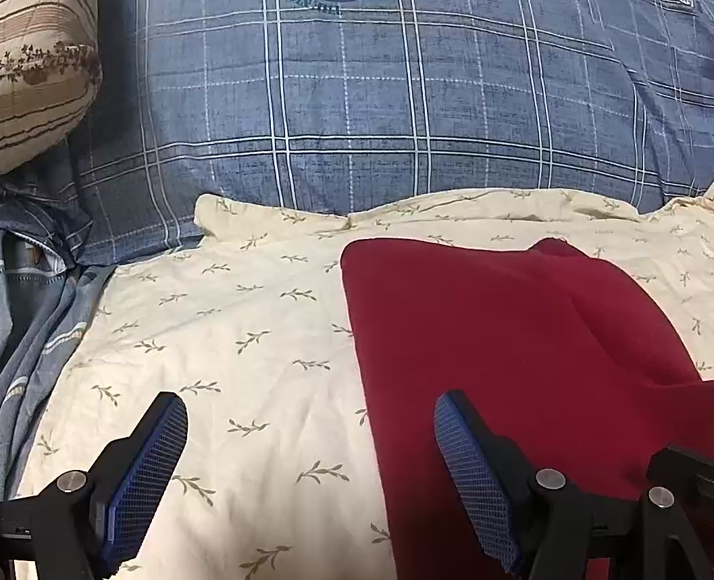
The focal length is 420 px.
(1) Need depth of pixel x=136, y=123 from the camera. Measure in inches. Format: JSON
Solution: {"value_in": 15.4}
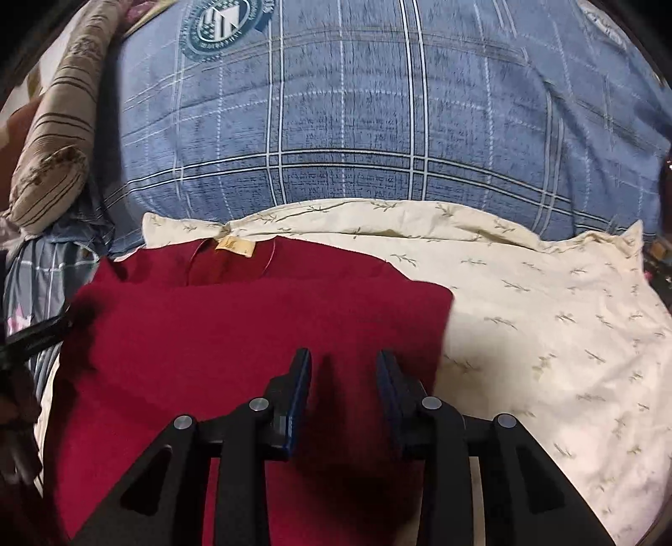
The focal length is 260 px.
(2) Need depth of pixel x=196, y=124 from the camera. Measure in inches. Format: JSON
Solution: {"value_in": 9.9}
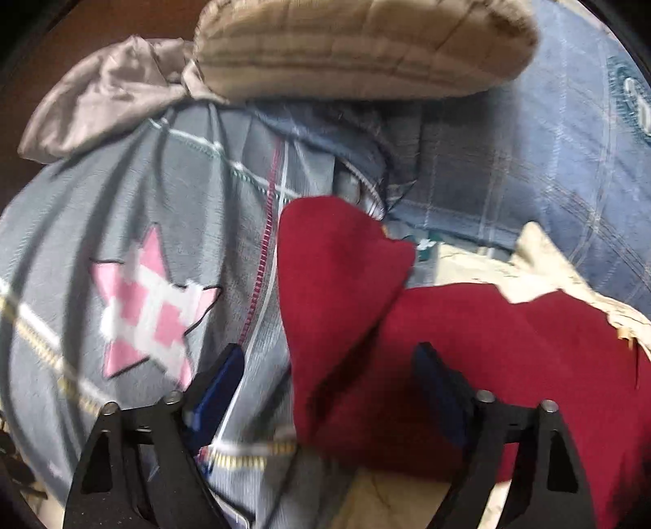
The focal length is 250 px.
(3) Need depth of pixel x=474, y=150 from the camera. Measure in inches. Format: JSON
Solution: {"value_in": 9.5}
